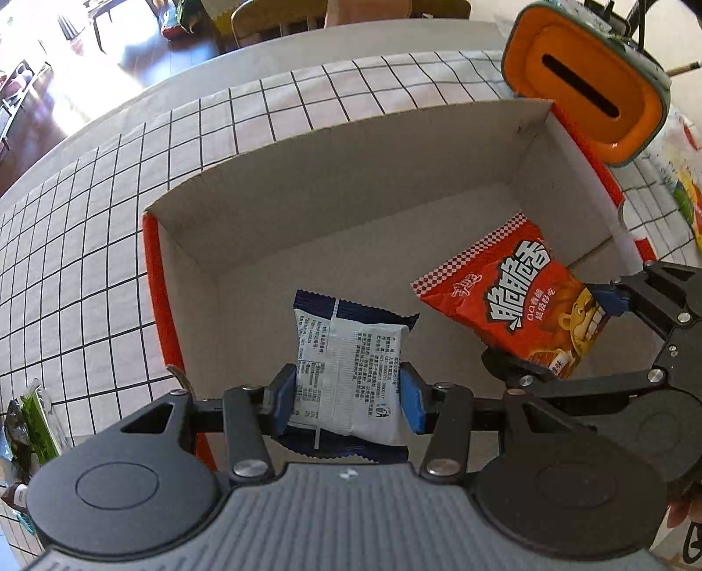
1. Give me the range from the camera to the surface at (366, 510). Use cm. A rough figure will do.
5
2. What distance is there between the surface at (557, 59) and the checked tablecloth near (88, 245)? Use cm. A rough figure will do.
53
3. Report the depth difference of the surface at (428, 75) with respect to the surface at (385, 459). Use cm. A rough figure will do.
20
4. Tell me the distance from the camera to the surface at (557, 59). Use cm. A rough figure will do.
22
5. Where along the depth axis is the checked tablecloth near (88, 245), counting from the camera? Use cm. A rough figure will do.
27
